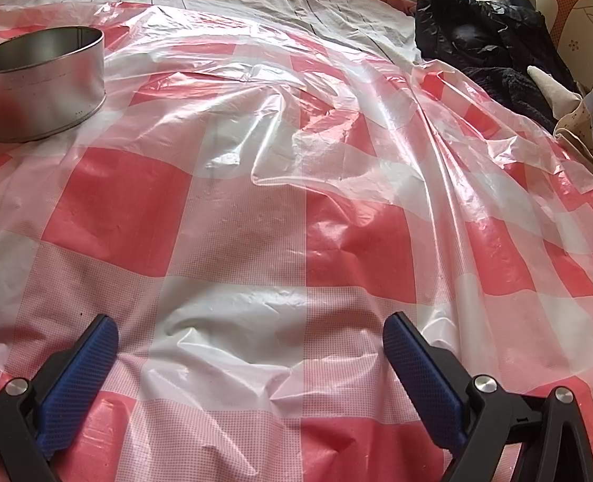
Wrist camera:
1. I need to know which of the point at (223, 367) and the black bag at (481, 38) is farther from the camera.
The black bag at (481, 38).
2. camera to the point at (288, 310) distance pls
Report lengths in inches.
4.8 in.
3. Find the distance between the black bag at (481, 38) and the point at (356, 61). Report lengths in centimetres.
42.2 cm.
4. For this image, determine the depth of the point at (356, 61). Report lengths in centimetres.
36.8 cm.
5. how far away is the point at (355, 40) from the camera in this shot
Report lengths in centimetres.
52.6 cm.
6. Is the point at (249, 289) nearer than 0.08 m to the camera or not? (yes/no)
No.
